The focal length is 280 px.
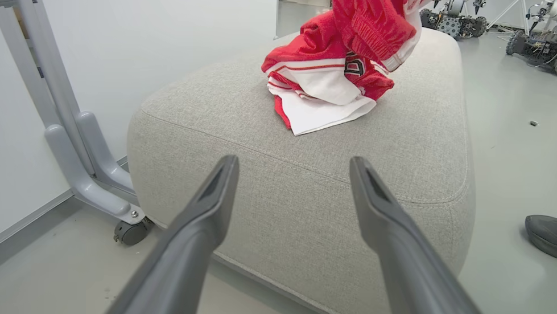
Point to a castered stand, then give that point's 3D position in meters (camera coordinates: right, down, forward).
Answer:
(75, 173), at (-0.460, 0.038, 0.638)

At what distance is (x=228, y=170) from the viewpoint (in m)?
0.10

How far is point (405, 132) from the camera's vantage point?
0.38m

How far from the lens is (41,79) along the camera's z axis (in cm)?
53.9

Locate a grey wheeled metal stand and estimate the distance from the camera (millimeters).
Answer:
[44, 61], 533 millimeters

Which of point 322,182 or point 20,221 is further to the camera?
point 20,221

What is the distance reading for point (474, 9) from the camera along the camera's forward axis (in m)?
2.31

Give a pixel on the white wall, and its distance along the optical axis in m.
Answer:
[149, 22], 0.714 m

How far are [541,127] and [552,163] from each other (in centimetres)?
32.7

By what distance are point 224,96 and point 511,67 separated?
7.482 ft

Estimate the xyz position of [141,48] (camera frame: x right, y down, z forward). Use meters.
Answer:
(-0.352, -0.280, 0.719)

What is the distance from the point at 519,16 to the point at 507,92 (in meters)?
1.62

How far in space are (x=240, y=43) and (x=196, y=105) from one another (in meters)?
0.77

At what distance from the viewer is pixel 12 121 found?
0.51 meters

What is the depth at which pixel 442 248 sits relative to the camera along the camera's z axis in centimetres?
31.3

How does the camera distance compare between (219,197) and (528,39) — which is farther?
(528,39)

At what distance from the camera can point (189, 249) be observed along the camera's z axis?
2.80 inches

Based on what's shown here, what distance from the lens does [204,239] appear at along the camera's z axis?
0.256ft

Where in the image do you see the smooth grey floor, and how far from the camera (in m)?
(548,142), 1.062 m

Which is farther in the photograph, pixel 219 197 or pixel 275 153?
pixel 275 153

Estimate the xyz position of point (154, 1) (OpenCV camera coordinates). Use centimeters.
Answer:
(-31.9, -39.9, 70.9)
